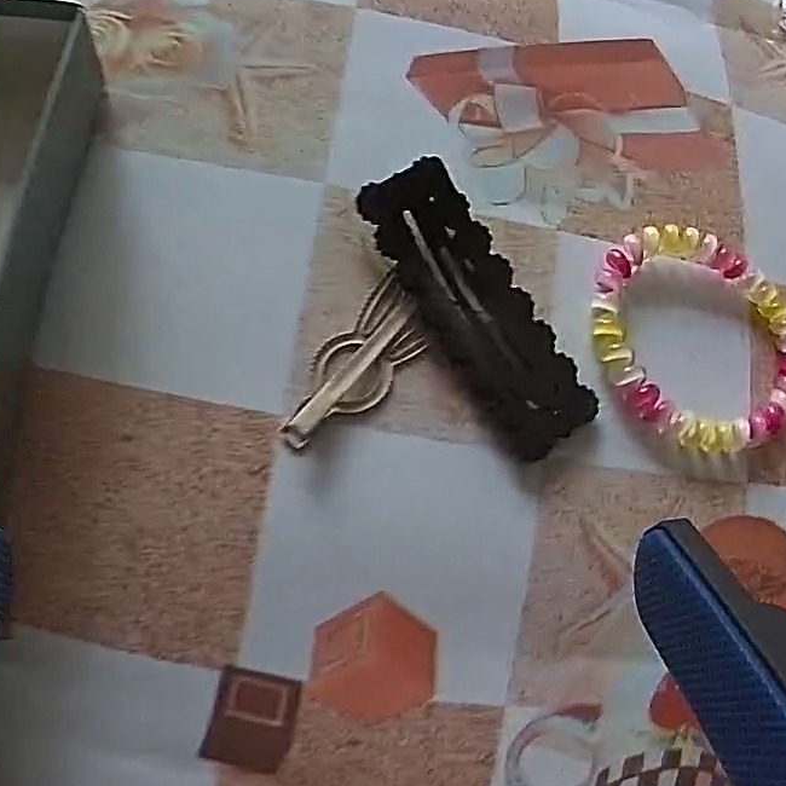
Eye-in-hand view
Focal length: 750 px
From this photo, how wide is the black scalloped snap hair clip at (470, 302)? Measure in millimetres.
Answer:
27mm
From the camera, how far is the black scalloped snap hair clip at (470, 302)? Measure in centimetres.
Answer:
18.5cm
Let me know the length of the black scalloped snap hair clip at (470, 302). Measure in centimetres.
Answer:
7.9cm
